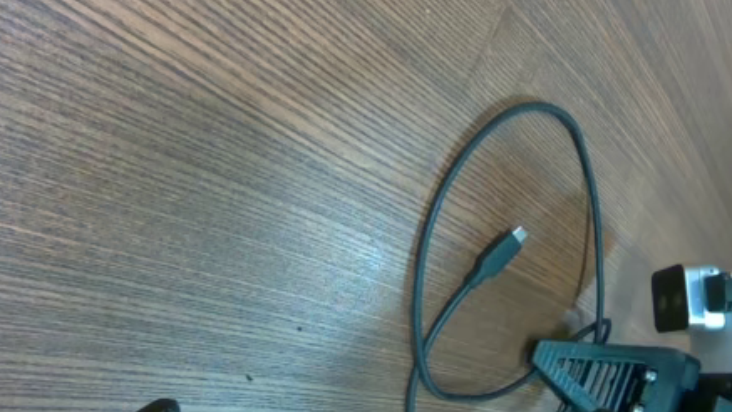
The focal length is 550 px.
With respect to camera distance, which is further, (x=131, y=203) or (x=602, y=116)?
(x=602, y=116)

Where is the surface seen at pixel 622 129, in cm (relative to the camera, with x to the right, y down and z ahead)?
(15.8, -4.7, 33.0)

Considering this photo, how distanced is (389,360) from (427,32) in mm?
144

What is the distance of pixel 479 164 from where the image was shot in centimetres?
25.5

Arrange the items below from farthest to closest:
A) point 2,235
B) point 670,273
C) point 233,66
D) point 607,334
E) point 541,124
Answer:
point 607,334, point 670,273, point 541,124, point 233,66, point 2,235

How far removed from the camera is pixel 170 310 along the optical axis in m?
0.178

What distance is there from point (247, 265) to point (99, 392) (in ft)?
0.198

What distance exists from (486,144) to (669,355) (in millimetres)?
160

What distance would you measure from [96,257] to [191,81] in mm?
58

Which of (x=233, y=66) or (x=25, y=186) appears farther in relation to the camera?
(x=233, y=66)

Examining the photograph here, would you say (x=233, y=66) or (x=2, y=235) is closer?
(x=2, y=235)

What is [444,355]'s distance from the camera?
275 millimetres

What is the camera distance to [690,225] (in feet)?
1.449

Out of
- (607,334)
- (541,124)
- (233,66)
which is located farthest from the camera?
(607,334)

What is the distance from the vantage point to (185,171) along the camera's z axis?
17.0 centimetres

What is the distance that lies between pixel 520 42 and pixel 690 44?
7.22 inches

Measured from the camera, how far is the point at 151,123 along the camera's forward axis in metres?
0.161

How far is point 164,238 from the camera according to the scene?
17.2 centimetres

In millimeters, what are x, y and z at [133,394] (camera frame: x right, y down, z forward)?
(-76, 62, 177)

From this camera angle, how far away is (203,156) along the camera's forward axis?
0.173m

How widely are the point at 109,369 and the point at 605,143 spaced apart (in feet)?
0.933

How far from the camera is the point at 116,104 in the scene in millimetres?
155

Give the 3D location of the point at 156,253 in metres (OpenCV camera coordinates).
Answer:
(-0.065, 0.015, 0.171)
